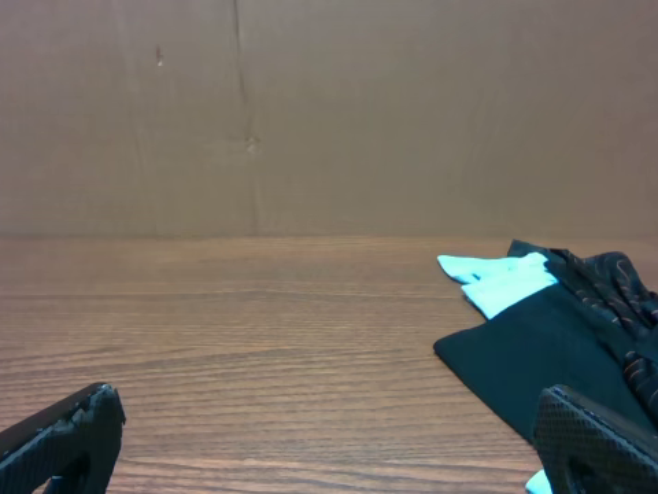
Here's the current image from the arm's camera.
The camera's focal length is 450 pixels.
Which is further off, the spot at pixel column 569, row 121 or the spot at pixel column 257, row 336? the spot at pixel column 569, row 121
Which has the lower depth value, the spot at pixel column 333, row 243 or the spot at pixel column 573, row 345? the spot at pixel column 573, row 345
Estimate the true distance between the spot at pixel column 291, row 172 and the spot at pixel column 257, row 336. 10.1 inches
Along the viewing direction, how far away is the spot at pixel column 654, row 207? 24.4 inches
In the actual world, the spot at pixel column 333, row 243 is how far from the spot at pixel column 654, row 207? 17.8 inches
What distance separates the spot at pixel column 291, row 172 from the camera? 23.7 inches
